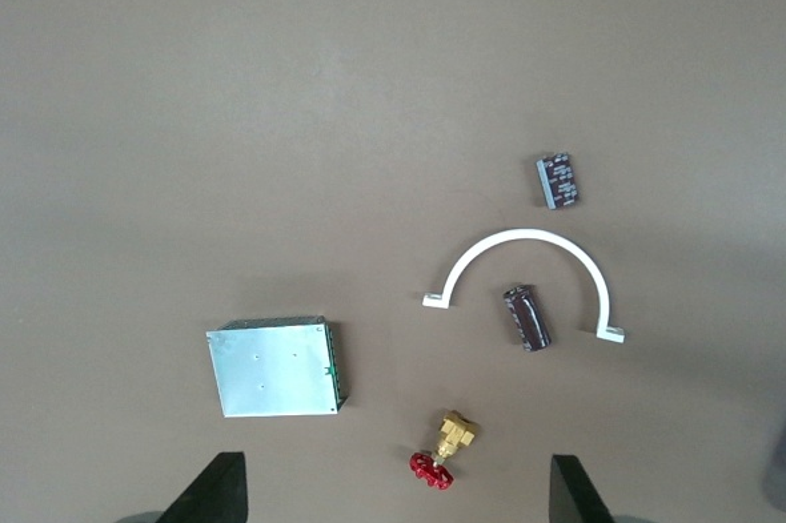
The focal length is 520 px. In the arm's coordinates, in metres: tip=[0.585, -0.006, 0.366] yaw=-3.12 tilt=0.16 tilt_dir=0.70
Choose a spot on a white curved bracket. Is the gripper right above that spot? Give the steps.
White curved bracket: pixel (440, 301)
Spot straight below the gripper: (465, 280)
Error right in the picture ≈ -0.023 m
Error up in the picture ≈ -0.016 m
Picture right, in the arm's axes = (cos(yaw), sin(yaw)) = (cos(-3.12), sin(-3.12)) = (-1.000, -0.022)
Picture up, in the arm's axes = (-sin(yaw), cos(yaw)) = (0.022, -1.000)
Move = error right * picture right + error up * picture up = -0.023 * (-1.000, -0.022) + (-0.016) * (0.022, -1.000) = (0.023, 0.017) m
Goal = tip + move = (0.585, -0.006) + (0.023, 0.017) = (0.608, 0.011) m
Length of the move = sqrt(0.023^2 + 0.017^2) = 0.029 m
Lined up (within 0.02 m)? 0.029 >= 0.02, so no
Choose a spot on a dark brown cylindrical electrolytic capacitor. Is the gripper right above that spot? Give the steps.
Dark brown cylindrical electrolytic capacitor: pixel (520, 298)
Spot straight below the gripper: (465, 280)
Error right in the picture ≈ 0.055 m
Error up in the picture ≈ -0.014 m
Picture right, in the arm's axes = (cos(yaw), sin(yaw)) = (cos(-3.12), sin(-3.12)) = (-1.000, -0.022)
Picture up, in the arm's axes = (-sin(yaw), cos(yaw)) = (0.022, -1.000)
Move = error right * picture right + error up * picture up = 0.055 * (-1.000, -0.022) + (-0.014) * (0.022, -1.000) = (-0.055, 0.013) m
Goal = tip + move = (0.585, -0.006) + (-0.055, 0.013) = (0.530, 0.007) m
Length of the move = sqrt((-0.055)^2 + 0.013^2) = 0.057 m
Lined up (within 0.02 m)? 0.057 >= 0.02, so no
